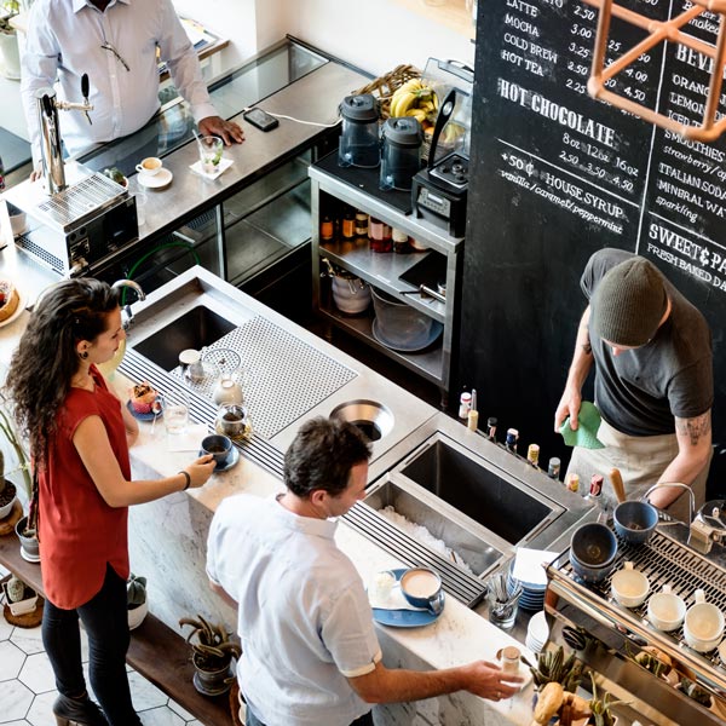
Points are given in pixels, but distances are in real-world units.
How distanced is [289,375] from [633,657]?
5.25 feet

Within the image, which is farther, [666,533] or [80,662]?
[80,662]

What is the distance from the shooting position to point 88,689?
4.19m

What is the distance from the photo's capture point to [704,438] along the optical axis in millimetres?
3539

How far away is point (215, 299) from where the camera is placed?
14.2ft

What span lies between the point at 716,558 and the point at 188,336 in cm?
212

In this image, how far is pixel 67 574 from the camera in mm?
3320

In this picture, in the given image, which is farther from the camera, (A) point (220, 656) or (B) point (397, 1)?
(B) point (397, 1)

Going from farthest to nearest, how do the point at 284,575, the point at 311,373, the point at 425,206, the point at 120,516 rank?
the point at 425,206, the point at 311,373, the point at 120,516, the point at 284,575

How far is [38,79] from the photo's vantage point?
16.1 feet

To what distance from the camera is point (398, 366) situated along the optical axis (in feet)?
18.2

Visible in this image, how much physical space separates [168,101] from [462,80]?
151cm

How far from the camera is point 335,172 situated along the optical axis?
5129 mm

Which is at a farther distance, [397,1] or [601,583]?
[397,1]

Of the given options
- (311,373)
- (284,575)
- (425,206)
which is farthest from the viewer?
(425,206)

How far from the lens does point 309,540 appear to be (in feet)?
8.86

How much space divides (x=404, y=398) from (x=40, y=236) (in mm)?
1676

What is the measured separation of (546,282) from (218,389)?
4.73 feet

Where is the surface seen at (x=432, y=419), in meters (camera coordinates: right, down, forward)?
(0.24, 0.19, 3.88)

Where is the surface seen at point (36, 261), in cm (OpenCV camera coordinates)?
(-131, -40, 458)

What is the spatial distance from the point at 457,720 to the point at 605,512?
2.53 feet

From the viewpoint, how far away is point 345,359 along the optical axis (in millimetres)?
4090

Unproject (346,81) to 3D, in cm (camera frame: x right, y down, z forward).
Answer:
(-8, -139, 564)
